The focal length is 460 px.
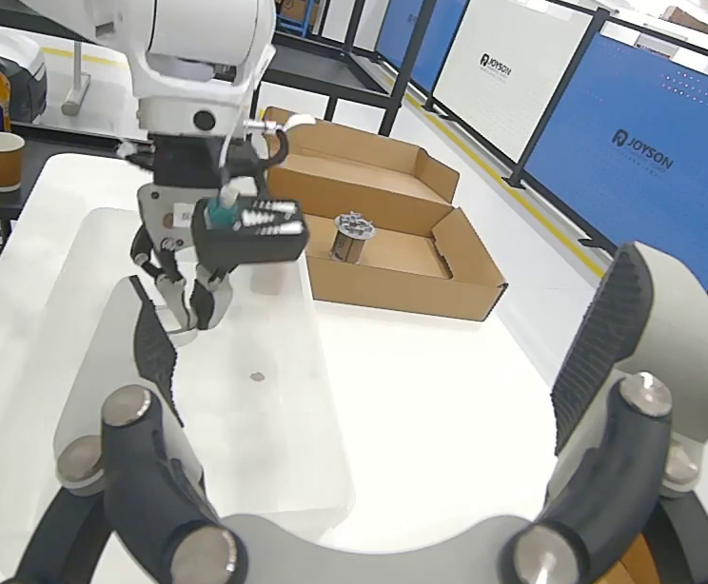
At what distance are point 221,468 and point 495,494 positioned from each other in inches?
8.85

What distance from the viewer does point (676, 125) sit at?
1.942m

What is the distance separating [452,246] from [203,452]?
1.500ft

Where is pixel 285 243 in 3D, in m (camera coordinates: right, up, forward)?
(-0.046, 0.030, 0.302)

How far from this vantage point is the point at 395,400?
0.454m

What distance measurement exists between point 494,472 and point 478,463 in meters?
0.016

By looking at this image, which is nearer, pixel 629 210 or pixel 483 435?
pixel 483 435

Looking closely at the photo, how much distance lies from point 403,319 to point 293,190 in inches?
11.17

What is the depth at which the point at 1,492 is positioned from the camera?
315 mm

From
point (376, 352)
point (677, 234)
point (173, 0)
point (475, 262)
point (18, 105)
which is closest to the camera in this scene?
point (173, 0)

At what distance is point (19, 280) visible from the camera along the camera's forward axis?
45.2 cm

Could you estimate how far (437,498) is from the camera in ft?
1.277

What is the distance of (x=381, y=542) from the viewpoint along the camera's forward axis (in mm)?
353

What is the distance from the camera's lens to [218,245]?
0.952ft

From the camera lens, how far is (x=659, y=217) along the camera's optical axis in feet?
6.725

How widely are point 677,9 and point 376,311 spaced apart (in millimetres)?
6123

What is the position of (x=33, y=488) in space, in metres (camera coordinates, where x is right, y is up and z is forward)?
(-0.204, -0.125, 0.320)

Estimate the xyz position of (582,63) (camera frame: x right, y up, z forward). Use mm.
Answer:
(1350, 1333, 2417)

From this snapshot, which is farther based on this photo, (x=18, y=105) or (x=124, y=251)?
(x=18, y=105)

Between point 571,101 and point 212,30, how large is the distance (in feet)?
9.103

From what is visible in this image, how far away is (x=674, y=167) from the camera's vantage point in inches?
77.23

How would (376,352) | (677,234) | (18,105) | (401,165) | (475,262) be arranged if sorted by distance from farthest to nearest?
(677,234)
(18,105)
(401,165)
(475,262)
(376,352)

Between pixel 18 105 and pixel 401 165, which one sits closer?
pixel 401 165
